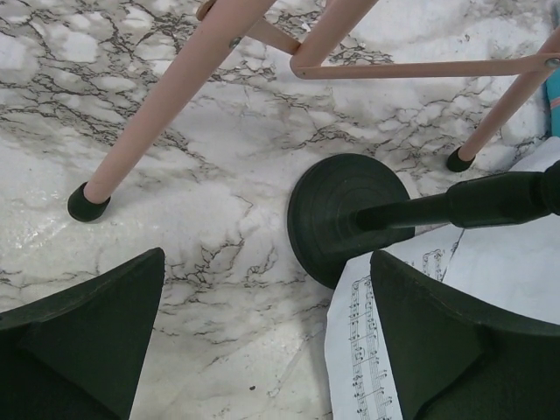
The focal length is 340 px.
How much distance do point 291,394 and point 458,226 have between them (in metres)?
0.17

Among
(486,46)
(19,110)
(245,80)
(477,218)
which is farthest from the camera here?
(486,46)

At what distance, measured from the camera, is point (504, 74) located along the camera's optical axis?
189 mm

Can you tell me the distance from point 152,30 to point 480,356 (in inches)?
10.63

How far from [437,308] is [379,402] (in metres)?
0.23

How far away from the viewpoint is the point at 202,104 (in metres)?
0.25

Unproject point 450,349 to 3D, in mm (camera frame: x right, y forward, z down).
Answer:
(39, 79, 32)

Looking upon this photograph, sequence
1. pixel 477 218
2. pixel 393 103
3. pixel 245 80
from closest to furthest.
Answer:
pixel 477 218 → pixel 245 80 → pixel 393 103

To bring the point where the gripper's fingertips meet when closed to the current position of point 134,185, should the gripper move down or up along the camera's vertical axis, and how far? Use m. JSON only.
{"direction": "up", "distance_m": 0.038}

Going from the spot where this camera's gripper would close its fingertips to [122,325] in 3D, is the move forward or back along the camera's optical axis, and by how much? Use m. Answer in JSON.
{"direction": "back", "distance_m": 0.040}

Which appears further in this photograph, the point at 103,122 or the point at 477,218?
the point at 103,122

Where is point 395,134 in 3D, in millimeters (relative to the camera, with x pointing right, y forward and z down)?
(100, 306, -71)

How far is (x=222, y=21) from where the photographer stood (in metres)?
0.11

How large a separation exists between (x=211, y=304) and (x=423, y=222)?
0.15 m

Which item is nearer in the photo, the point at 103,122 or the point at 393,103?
the point at 103,122

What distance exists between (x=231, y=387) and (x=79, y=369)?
168 mm

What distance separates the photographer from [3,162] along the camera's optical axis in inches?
7.97

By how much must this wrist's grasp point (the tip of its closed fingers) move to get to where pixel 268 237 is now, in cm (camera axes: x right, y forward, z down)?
(-0.4, 10.5, -0.2)

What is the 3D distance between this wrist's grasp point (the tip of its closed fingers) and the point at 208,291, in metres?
0.10

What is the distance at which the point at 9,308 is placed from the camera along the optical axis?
0.20 m

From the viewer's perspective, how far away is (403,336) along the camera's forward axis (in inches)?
4.30

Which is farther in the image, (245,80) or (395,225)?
(245,80)

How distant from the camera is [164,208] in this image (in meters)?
0.23

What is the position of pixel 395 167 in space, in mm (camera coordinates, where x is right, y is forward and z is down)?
(99, 301, -41)

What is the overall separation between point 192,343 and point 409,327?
166mm

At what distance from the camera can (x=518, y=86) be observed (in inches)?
8.07

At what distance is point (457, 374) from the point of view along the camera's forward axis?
76mm
